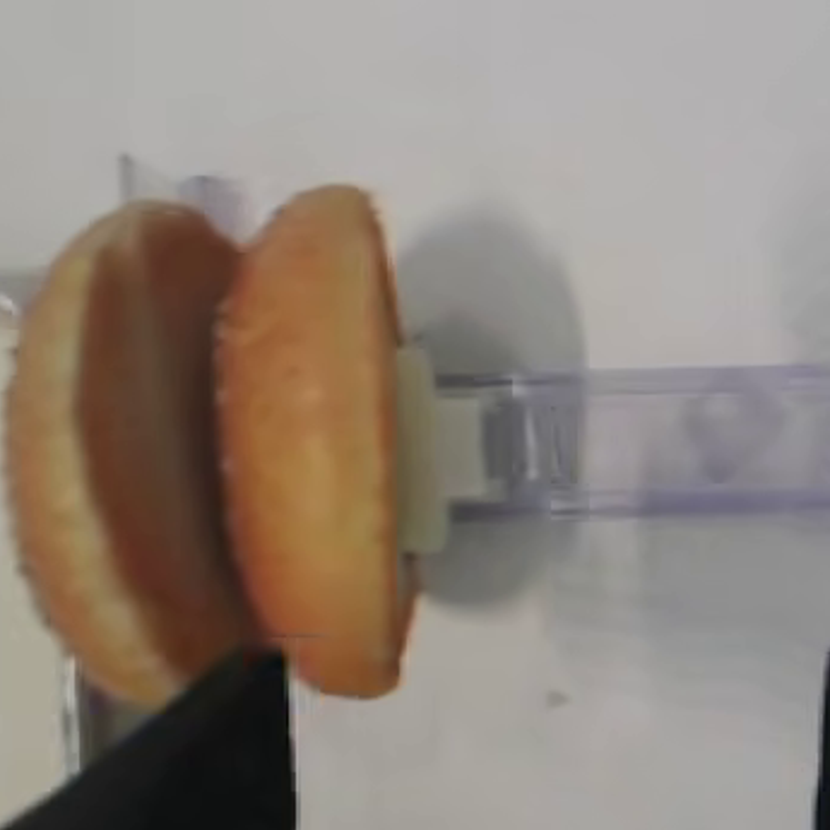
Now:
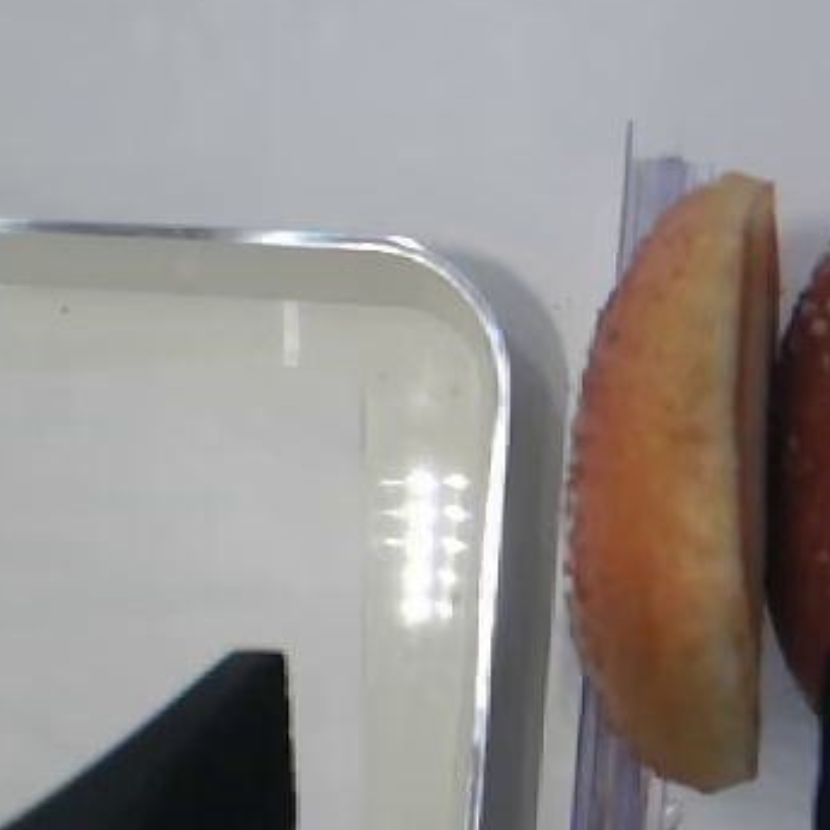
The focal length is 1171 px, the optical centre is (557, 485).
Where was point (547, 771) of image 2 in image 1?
hidden
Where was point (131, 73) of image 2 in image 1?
out of view
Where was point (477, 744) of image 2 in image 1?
[67, 714]
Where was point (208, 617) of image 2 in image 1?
out of view
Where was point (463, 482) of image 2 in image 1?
hidden
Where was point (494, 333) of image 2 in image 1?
hidden
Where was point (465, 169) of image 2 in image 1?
[21, 196]
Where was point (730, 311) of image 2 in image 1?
[79, 325]
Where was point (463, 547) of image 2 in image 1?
hidden
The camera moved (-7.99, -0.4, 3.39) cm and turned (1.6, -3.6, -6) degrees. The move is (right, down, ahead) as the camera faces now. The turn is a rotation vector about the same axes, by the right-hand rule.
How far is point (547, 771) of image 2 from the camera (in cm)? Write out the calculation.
Match in image 1: hidden, so can't triangulate
Depth ≈ 24.7 cm
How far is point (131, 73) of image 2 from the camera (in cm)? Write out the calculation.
Match in image 1: out of view, so can't triangulate
Depth ≈ 25.9 cm
